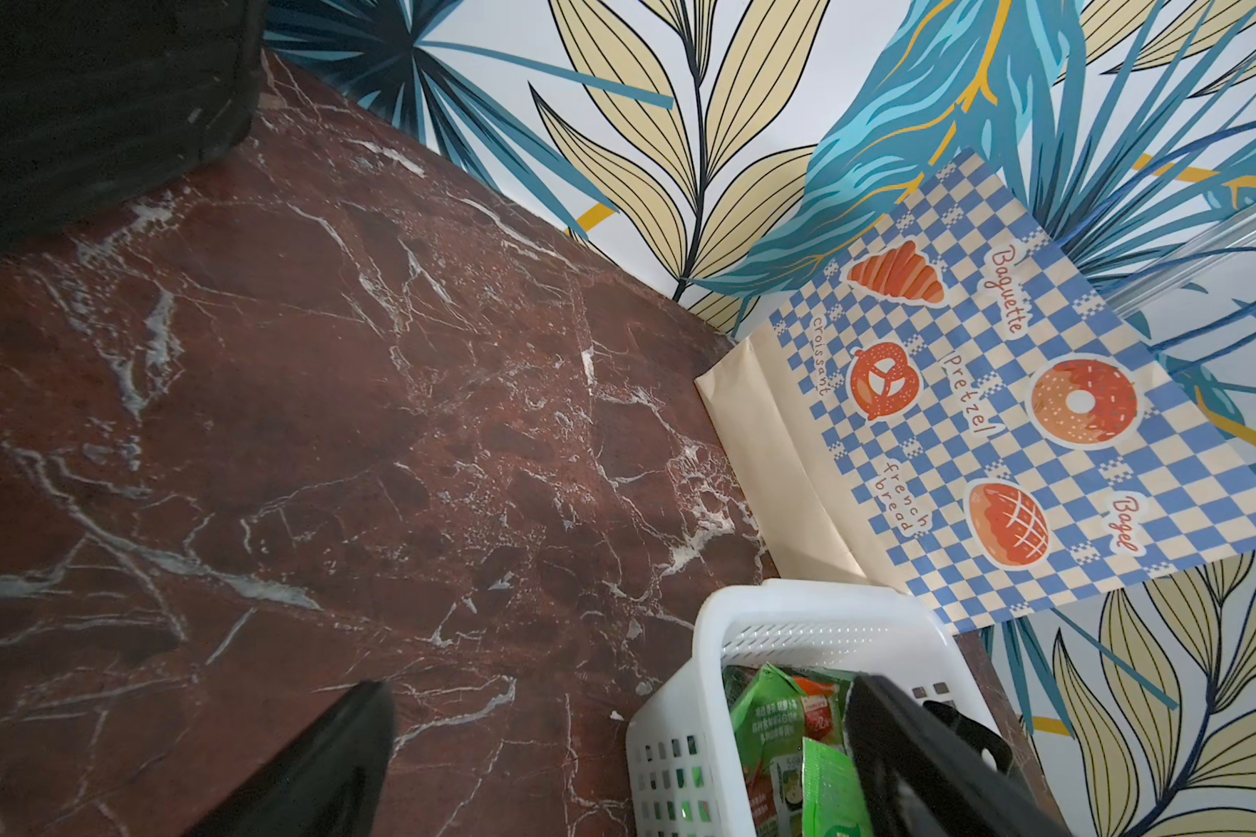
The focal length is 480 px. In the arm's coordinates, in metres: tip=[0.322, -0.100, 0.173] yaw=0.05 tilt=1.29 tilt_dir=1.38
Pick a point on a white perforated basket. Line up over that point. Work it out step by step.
White perforated basket: at (856, 627)
Spot straight below the gripper: (364, 789)
Error right in the picture ≈ 0.238 m
Error up in the picture ≈ 0.085 m
Picture right, in the arm's axes = (cos(yaw), sin(yaw)) = (cos(0.05), sin(0.05)) = (0.999, 0.050)
Picture up, in the arm's axes = (-sin(yaw), cos(yaw)) = (-0.050, 0.999)
Move = error right * picture right + error up * picture up = 0.238 * (0.999, 0.050) + 0.085 * (-0.050, 0.999) = (0.234, 0.097) m
Target = tip + move = (0.322, -0.100) + (0.234, 0.097) = (0.556, -0.003) m
Length of the move = sqrt(0.234^2 + 0.097^2) = 0.253 m
Lined up before moving (within 0.02 m)? 0.253 >= 0.02, so no
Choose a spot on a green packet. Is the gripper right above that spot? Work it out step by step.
Green packet: at (846, 811)
Spot straight below the gripper: (364, 789)
Error right in the picture ≈ 0.168 m
Error up in the picture ≈ -0.005 m
Picture right, in the arm's axes = (cos(yaw), sin(yaw)) = (cos(0.05), sin(0.05)) = (0.999, 0.050)
Picture up, in the arm's axes = (-sin(yaw), cos(yaw)) = (-0.050, 0.999)
Move = error right * picture right + error up * picture up = 0.168 * (0.999, 0.050) + (-0.005) * (-0.050, 0.999) = (0.168, 0.003) m
Target = tip + move = (0.322, -0.100) + (0.168, 0.003) = (0.490, -0.097) m
Length of the move = sqrt(0.168^2 + 0.003^2) = 0.168 m
Lined up (within 0.02 m)? 0.168 >= 0.02, so no
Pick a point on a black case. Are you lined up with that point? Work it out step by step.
Black case: at (90, 96)
Spot straight below the gripper: (364, 789)
Error right in the picture ≈ -0.185 m
Error up in the picture ≈ 0.180 m
Picture right, in the arm's axes = (cos(yaw), sin(yaw)) = (cos(0.05), sin(0.05)) = (0.999, 0.050)
Picture up, in the arm's axes = (-sin(yaw), cos(yaw)) = (-0.050, 0.999)
Move = error right * picture right + error up * picture up = -0.185 * (0.999, 0.050) + 0.180 * (-0.050, 0.999) = (-0.194, 0.171) m
Target = tip + move = (0.322, -0.100) + (-0.194, 0.171) = (0.128, 0.071) m
Length of the move = sqrt((-0.194)^2 + 0.171^2) = 0.259 m
Lined up (within 0.02 m)? 0.259 >= 0.02, so no
